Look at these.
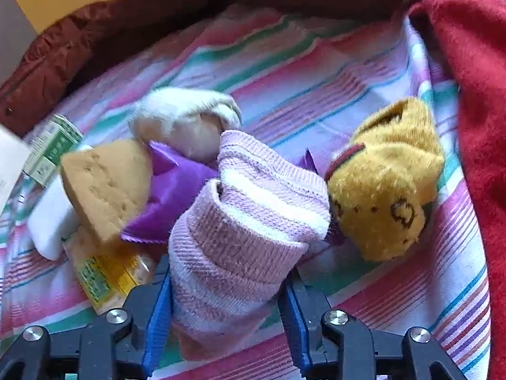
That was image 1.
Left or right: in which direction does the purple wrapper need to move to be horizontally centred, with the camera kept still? right
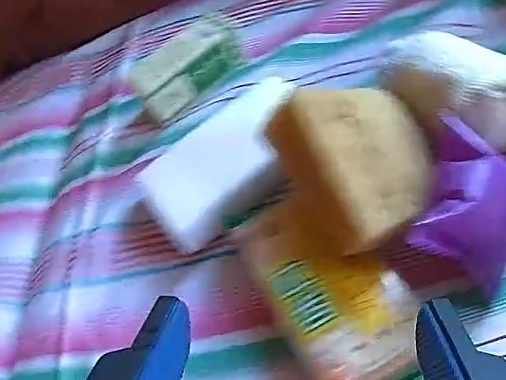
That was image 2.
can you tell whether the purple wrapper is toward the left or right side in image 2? right
